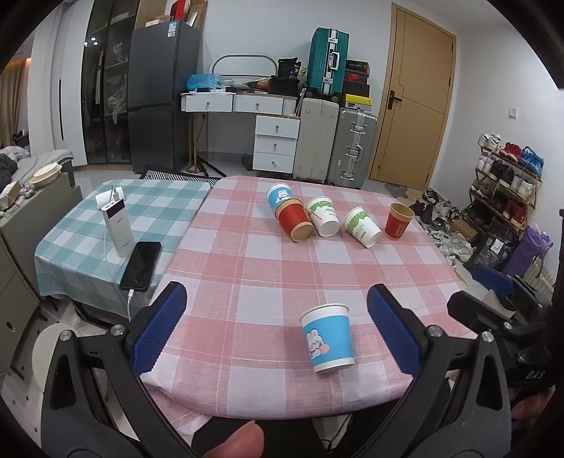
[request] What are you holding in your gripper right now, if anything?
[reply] Nothing, the jaws are open
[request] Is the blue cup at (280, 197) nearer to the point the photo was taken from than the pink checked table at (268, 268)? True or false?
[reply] false
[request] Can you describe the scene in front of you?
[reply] I'm looking over a table with a pink and white checked cloth, with several paper cups on it, some of them lying on their sides. Beside it on the left is a surface with a teal checked cloth holding a phone and a white device. Behind are a white desk, suitcases, a dark fridge, a wooden door and a rack of shoes.
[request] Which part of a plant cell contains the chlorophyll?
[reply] The chloroplasts
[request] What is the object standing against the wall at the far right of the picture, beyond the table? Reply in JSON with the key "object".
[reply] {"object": "shoe rack"}
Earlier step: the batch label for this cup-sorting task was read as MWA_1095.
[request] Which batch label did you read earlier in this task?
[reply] MWA_1095
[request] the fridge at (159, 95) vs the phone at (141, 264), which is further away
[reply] fridge
